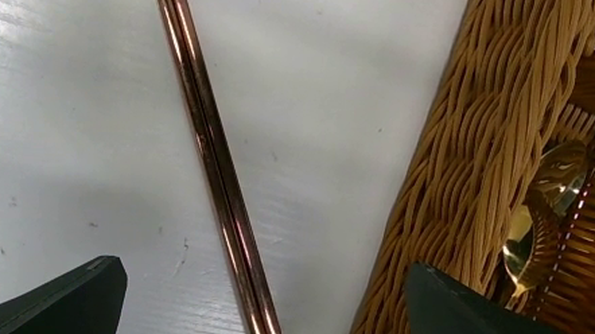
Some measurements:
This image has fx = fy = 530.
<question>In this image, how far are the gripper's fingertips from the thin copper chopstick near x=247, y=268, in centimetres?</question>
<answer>About 6.9 cm straight-line.</answer>
